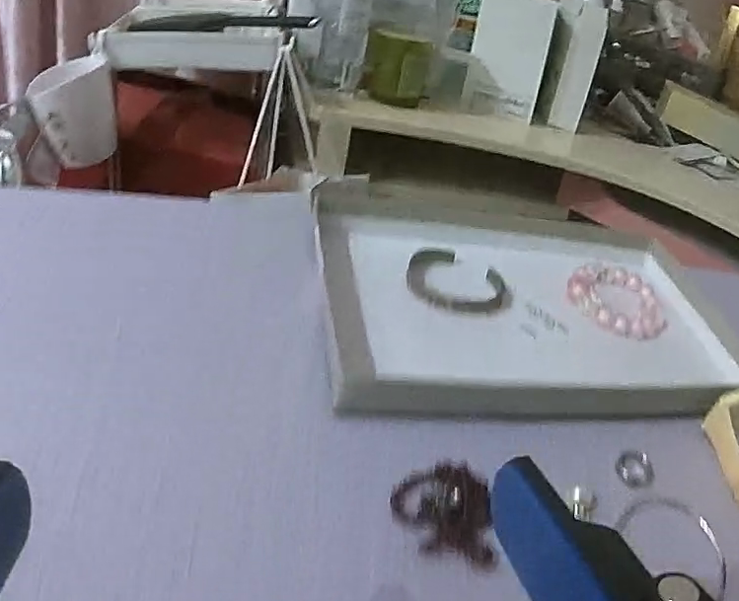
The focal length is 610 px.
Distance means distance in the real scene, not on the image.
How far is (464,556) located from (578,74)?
0.777 metres

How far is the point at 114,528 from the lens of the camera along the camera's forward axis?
0.212m

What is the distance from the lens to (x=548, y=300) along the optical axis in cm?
41.3

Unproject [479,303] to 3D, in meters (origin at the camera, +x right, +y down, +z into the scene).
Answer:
(0.070, 0.002, 0.383)

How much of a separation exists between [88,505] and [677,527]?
0.910ft

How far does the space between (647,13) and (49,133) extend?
1035 millimetres

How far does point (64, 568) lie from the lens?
191 millimetres

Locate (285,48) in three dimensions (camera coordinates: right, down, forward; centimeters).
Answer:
(-8.5, -27.8, 62.6)

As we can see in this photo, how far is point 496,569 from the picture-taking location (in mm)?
232

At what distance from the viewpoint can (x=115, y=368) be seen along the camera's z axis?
28.4 cm

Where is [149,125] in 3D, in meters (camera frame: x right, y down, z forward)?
(-0.269, -0.221, 0.700)

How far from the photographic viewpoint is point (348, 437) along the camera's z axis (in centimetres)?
27.9

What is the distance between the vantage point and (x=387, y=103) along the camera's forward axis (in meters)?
0.763

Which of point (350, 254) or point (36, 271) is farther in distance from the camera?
point (350, 254)

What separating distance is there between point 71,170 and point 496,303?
0.551 meters

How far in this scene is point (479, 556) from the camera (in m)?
0.236

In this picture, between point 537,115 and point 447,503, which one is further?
point 537,115

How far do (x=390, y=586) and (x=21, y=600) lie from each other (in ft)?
0.461

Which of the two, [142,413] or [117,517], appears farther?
[142,413]

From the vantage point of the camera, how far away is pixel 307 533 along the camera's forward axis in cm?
23.1

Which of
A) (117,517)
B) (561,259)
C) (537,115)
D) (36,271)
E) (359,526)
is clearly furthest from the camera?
(537,115)

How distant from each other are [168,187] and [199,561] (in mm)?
582

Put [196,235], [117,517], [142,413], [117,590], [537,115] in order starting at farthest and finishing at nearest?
[537,115], [196,235], [142,413], [117,517], [117,590]
